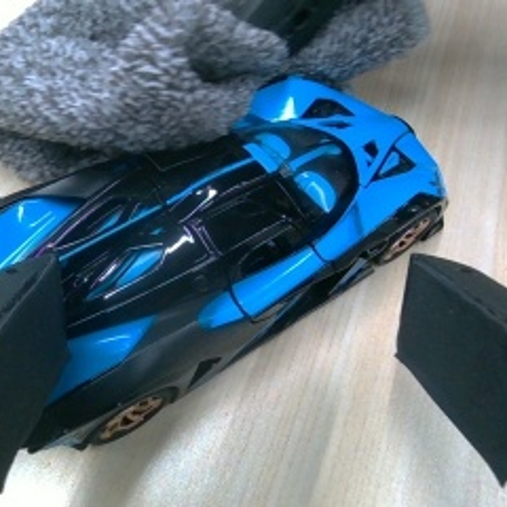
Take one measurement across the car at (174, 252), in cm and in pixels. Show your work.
True size ≈ 6.1 cm
Endpoints: (140, 154), (217, 371)
Size in the image = √((217 − 140)² + (371 − 154)²) = 230 px
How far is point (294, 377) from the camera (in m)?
0.124
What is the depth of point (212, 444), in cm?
11.6
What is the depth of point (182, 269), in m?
0.109
